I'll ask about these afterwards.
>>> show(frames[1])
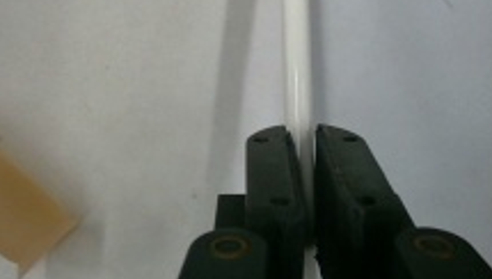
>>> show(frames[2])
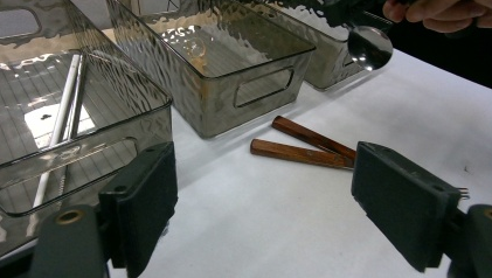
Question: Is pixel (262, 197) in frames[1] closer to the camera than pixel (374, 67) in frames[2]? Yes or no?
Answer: Yes.

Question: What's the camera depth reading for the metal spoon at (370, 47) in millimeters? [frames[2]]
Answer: 241 mm.

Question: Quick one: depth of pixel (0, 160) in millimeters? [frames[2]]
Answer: 217 mm.

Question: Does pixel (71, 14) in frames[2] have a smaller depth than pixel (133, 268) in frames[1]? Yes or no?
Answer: No.

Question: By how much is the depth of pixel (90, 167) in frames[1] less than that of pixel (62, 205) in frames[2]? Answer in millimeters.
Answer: 36 mm.

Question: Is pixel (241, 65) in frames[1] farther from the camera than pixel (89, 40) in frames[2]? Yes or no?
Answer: No.

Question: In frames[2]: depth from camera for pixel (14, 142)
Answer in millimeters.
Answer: 232 mm.

